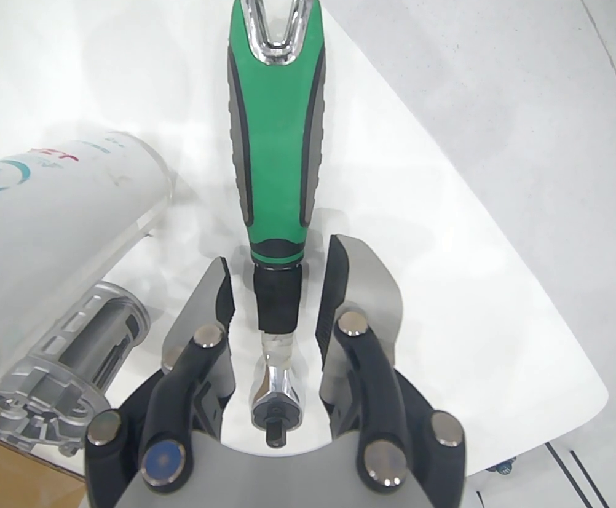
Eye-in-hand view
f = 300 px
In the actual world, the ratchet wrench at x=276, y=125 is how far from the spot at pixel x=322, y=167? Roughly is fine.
34mm
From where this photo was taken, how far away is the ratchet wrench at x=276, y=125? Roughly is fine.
82mm
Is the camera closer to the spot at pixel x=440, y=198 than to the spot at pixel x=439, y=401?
yes
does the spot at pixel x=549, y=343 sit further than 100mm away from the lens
yes
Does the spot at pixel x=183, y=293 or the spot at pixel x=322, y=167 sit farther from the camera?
the spot at pixel x=183, y=293
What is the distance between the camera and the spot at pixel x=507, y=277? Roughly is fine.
143mm
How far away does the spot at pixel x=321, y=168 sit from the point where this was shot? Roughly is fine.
113mm
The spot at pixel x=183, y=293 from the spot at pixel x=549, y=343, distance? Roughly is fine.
199mm
